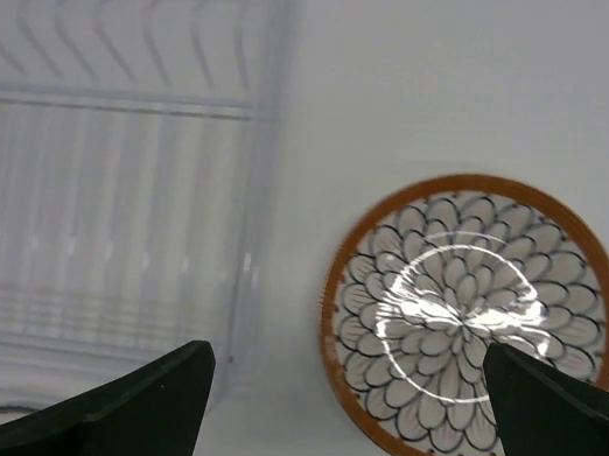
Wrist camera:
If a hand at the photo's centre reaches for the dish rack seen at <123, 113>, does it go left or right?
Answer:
left
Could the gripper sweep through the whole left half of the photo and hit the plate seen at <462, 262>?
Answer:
no
